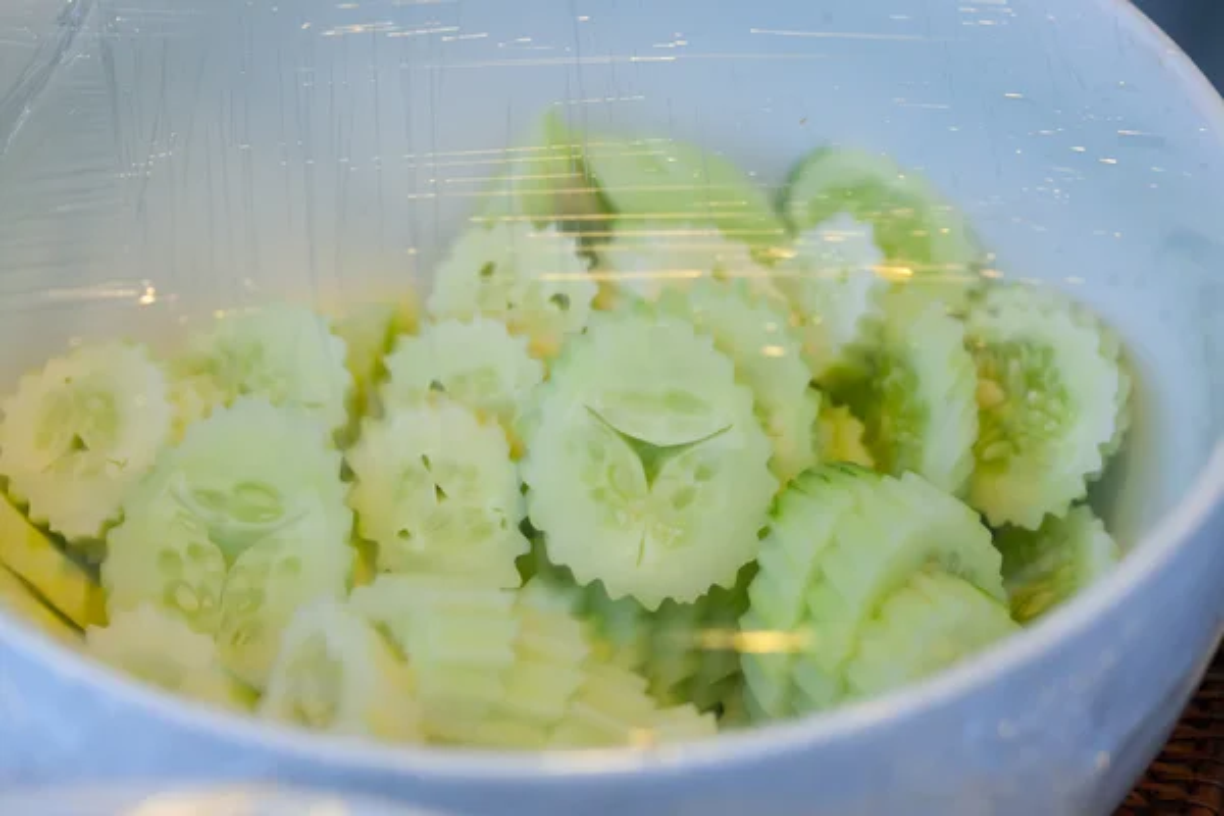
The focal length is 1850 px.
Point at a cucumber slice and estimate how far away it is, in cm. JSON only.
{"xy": [647, 462], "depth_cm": 32.2}
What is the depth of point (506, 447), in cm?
33.0
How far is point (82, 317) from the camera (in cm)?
36.1
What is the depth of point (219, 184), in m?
0.38
